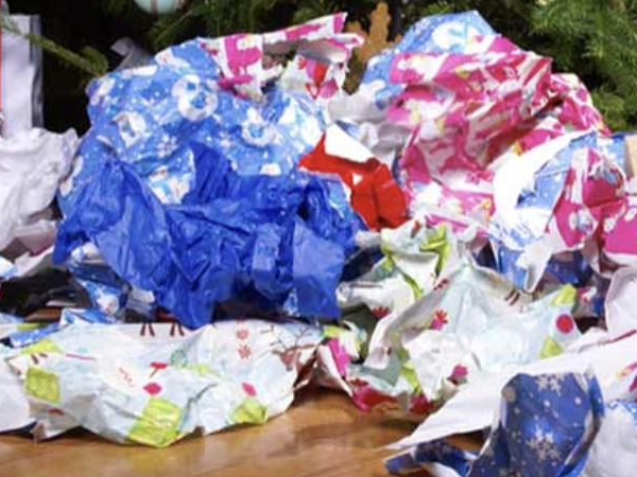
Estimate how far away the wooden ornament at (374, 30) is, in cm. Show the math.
Edge pixels: (384, 1), (357, 61)
Real size ≈ 10.6 cm
Size in pixels = sqrt((384 - 357)^2 + (61 - 1)^2) = 66 px
Focal length ≈ 1550 px
Depth = focal length * real size / size in pixels = 1550 * 10.6 / 66 = 248.9 cm
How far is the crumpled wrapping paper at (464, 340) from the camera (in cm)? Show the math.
Edge pixels: (352, 392), (575, 290)
Real size ≈ 27.8 cm
Size in pixels = sqrt((575 - 352)^2 + (392 - 290)^2) = 245 px
Depth = focal length * real size / size in pixels = 1550 * 27.8 / 245 = 175.9 cm
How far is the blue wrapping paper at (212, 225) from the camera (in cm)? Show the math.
Edge pixels: (59, 200), (342, 277)
Real size ≈ 36.8 cm
Size in pixels = sqrt((342 - 59)^2 + (277 - 200)^2) = 293 px
Depth = focal length * real size / size in pixels = 1550 * 36.8 / 293 = 194.7 cm
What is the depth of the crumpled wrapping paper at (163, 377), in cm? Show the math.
Edge pixels: (8, 361), (315, 357)
Real size ≈ 34.1 cm
Size in pixels = sqrt((315 - 8)^2 + (361 - 357)^2) = 307 px
Depth = focal length * real size / size in pixels = 1550 * 34.1 / 307 = 172.2 cm
